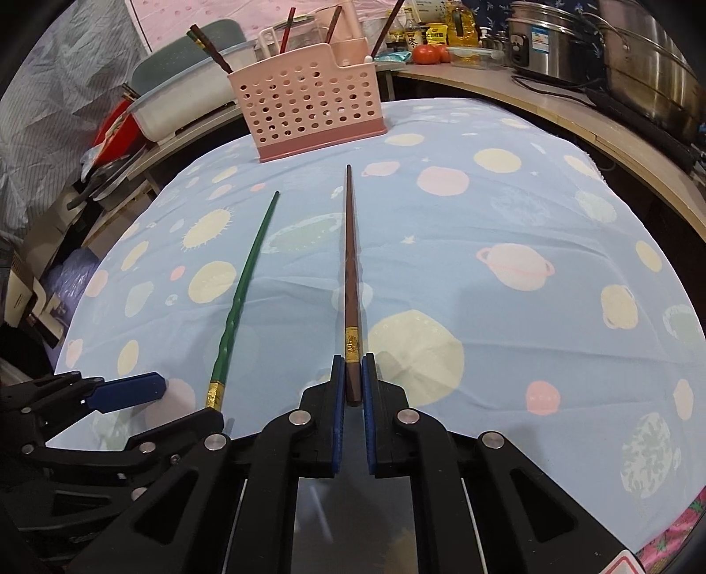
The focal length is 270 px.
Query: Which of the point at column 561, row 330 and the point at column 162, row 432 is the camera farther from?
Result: The point at column 561, row 330
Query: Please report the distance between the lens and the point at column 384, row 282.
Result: Approximately 0.164m
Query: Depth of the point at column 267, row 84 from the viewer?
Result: Approximately 0.253m
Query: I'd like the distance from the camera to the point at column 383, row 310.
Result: Approximately 0.151m
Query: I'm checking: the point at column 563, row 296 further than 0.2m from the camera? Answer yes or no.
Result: No
